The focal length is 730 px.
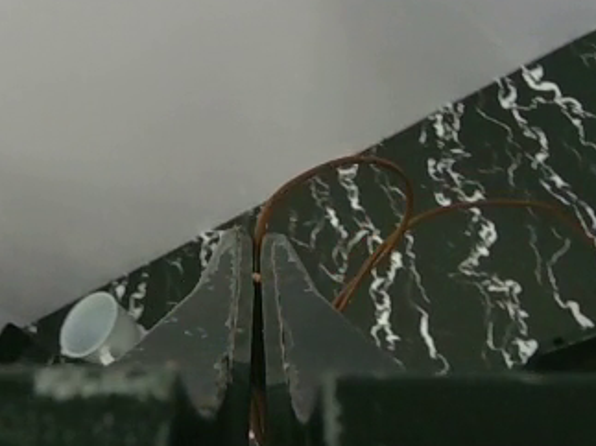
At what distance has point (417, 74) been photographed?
875 mm

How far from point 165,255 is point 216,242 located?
0.297 feet

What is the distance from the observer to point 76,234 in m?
0.984

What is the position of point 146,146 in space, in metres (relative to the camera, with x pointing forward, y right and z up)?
(0.887, -0.188, 0.095)

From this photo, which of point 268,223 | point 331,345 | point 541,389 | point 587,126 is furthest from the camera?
point 268,223

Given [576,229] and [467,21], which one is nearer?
[576,229]

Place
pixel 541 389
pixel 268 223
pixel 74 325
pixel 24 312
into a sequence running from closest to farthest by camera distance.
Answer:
1. pixel 541 389
2. pixel 74 325
3. pixel 268 223
4. pixel 24 312

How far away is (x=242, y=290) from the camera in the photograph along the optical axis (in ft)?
0.380

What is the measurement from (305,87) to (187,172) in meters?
0.193

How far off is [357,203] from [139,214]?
0.971 feet

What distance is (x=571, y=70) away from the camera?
0.849m

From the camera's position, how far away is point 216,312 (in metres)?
0.103

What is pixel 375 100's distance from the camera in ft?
2.935

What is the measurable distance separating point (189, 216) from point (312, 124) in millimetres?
222

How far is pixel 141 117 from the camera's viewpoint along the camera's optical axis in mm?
850

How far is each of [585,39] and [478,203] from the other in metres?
0.249

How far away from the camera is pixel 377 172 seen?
919 mm

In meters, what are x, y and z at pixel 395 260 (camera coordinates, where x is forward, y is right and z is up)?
(0.831, 0.110, -0.042)

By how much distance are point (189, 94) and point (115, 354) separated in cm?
77.8

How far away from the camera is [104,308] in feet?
2.947

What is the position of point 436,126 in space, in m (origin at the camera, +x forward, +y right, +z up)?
(0.909, 0.173, 0.122)

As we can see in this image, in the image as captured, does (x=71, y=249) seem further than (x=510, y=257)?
Yes

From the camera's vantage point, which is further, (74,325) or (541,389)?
(74,325)
